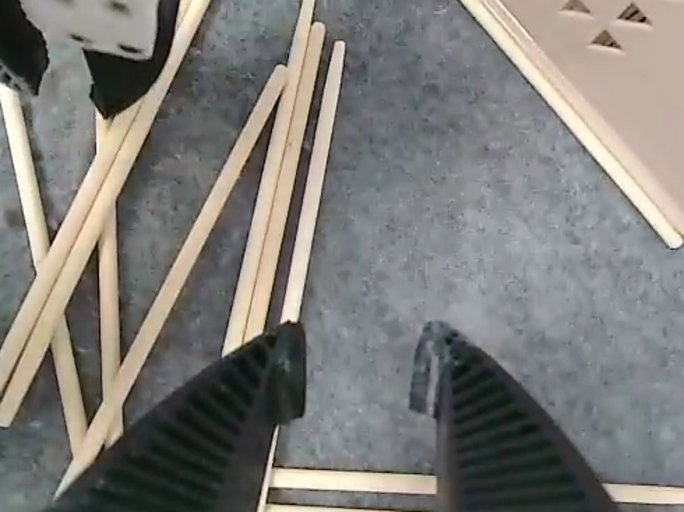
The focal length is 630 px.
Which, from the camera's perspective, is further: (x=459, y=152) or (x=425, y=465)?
(x=459, y=152)

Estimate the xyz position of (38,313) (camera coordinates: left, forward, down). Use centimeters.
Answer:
(9.2, 19.3, 1.7)

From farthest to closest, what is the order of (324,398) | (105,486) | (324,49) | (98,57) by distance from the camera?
(324,49)
(324,398)
(98,57)
(105,486)

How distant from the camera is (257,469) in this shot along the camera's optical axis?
11.0cm

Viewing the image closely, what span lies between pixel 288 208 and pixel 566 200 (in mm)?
105

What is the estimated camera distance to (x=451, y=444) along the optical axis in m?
0.098

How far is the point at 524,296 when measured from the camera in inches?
8.81

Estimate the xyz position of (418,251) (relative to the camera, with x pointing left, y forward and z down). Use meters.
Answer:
(-0.027, 0.220, -0.001)

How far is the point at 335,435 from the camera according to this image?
0.204 meters

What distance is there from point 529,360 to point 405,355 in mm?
45

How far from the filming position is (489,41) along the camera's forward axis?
242 mm

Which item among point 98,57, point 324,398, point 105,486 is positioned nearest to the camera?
point 105,486

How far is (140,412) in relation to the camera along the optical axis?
197 millimetres

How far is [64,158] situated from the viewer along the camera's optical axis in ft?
0.683

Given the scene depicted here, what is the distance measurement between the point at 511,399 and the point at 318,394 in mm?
106

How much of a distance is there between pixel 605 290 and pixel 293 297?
0.377 ft

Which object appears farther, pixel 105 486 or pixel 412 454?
pixel 412 454

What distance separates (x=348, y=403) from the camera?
0.678 ft

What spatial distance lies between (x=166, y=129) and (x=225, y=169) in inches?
1.00

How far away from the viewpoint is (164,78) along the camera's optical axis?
0.214 meters

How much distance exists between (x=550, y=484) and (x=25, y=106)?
0.648 ft

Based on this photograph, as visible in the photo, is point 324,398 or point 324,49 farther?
point 324,49

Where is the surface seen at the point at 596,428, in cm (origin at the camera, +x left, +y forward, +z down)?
(-8.8, 21.8, 6.0)
